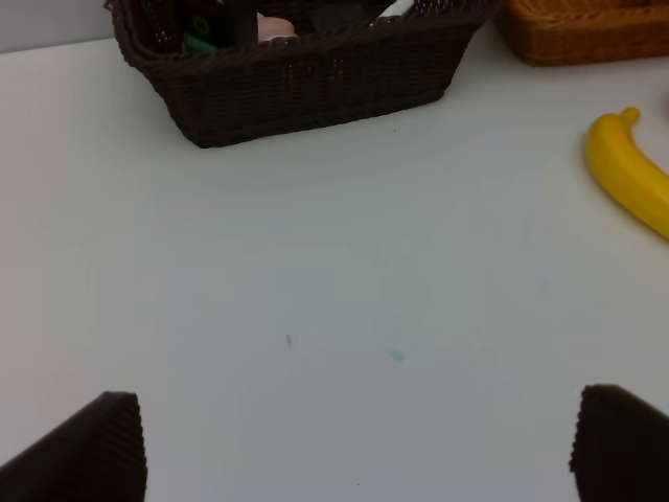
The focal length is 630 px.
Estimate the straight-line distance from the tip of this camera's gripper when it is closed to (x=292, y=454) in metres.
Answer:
0.23

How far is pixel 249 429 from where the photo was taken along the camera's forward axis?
0.35 metres

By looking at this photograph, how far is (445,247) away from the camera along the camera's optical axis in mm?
439

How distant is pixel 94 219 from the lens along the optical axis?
0.45m

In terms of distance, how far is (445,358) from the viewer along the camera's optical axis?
0.38 metres

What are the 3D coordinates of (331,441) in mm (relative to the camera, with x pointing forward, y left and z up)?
(346, 5, -102)

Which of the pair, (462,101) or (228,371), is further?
(462,101)

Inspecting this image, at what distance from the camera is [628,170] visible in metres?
0.43

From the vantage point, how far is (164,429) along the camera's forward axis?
1.143 feet

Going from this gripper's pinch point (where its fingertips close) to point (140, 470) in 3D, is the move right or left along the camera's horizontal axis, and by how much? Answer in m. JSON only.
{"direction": "left", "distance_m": 0.042}

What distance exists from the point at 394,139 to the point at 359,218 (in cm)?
9.3

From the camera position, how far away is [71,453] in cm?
9.6

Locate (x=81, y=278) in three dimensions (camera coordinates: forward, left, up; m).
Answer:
(0.413, 0.167, -0.015)

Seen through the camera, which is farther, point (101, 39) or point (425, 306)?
point (101, 39)

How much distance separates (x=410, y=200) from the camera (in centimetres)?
46.8

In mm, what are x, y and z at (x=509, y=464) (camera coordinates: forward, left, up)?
(341, -90, -112)

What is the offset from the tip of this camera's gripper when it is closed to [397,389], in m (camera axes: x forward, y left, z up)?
(0.244, -0.030, -0.048)

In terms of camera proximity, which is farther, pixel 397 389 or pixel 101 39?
pixel 101 39

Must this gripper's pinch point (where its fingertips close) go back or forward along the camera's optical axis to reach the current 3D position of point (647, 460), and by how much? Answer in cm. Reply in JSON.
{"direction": "back", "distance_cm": 2.7}

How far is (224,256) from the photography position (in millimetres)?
429

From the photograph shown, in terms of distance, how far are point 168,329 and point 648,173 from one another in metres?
0.33

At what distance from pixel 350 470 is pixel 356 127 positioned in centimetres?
28.6

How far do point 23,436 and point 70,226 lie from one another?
0.15 m

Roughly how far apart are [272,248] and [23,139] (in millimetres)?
225

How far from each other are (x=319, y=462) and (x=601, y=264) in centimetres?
23.4
